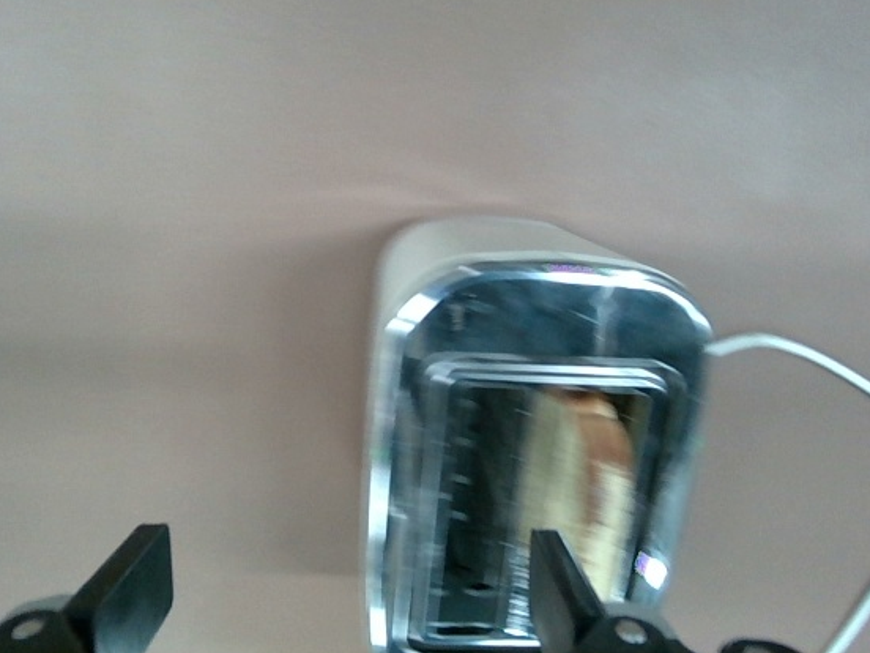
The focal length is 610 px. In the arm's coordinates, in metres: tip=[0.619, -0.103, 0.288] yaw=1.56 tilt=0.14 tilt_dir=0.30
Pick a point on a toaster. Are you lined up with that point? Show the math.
Toaster: at (542, 461)
Where the gripper would land: (359, 302)
Error right in the image ≈ 0.084 m
Error up in the image ≈ -0.035 m
Image right, in the arm's axes = (cos(yaw), sin(yaw)) = (cos(1.56), sin(1.56)) = (0.011, 1.000)
Image up, in the arm's axes = (-sin(yaw), cos(yaw)) = (-1.000, 0.011)
Move = error right * image right + error up * image up = 0.084 * (0.011, 1.000) + (-0.035) * (-1.000, 0.011) = (0.036, 0.084) m
Goal = tip + move = (0.619, -0.103) + (0.036, 0.084) = (0.655, -0.019) m
Distance to move = sqrt(0.036^2 + 0.084^2) = 0.091 m
Lined up (within 0.02 m)? 0.091 >= 0.02, so no
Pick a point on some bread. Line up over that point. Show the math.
Bread: at (593, 467)
Where the gripper would land: (359, 302)
Error right in the image ≈ 0.103 m
Error up in the image ≈ -0.033 m
Image right, in the arm's axes = (cos(yaw), sin(yaw)) = (cos(1.56), sin(1.56)) = (0.011, 1.000)
Image up, in the arm's axes = (-sin(yaw), cos(yaw)) = (-1.000, 0.011)
Move = error right * image right + error up * image up = 0.103 * (0.011, 1.000) + (-0.033) * (-1.000, 0.011) = (0.034, 0.103) m
Goal = tip + move = (0.619, -0.103) + (0.034, 0.103) = (0.653, 0.000) m
Distance to move = sqrt(0.034^2 + 0.103^2) = 0.108 m
Lined up before the move (within 0.02 m)? 0.108 >= 0.02, so no
